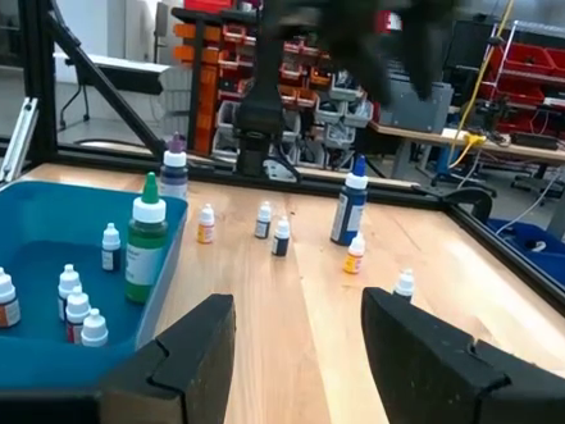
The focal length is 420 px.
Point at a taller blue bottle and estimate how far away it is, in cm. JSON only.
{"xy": [352, 192], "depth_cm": 52.9}
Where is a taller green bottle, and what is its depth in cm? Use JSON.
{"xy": [147, 224], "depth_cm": 34.5}
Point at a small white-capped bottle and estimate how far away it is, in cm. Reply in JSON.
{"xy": [5, 309], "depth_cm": 31.4}
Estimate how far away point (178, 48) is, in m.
2.59
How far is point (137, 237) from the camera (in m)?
0.35
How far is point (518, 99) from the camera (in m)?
3.52
